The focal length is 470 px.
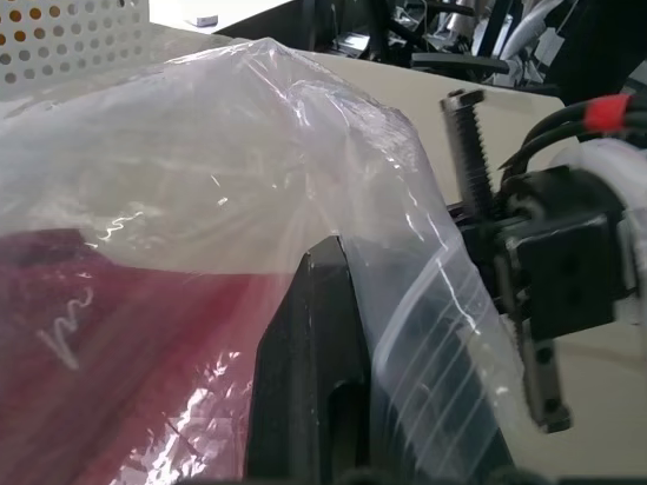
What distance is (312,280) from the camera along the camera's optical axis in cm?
7.7

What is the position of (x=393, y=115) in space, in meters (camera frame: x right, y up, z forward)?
(0.019, 0.036, 0.131)

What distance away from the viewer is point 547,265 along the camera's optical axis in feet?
0.416

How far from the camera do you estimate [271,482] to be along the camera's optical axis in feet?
0.164

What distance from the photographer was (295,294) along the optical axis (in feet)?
0.248

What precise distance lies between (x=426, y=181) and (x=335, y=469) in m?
0.081

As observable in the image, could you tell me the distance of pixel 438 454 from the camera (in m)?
0.067

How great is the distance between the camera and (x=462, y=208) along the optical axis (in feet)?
0.455

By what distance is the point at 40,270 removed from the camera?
0.169 meters

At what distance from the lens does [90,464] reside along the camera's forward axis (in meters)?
0.119

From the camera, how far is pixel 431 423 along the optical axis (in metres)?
0.068

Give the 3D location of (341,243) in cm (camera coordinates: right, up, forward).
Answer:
(0.3, 0.0, 9.5)

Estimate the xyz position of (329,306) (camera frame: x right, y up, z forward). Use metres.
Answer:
(0.001, -0.010, 0.072)
